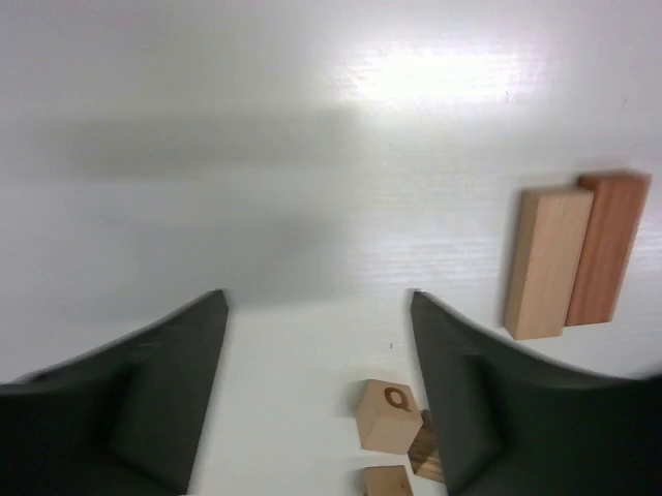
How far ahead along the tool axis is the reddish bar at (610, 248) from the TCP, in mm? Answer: 58 millimetres
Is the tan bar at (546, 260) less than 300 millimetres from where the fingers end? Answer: yes
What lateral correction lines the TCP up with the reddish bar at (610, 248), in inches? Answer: 6.2 inches right
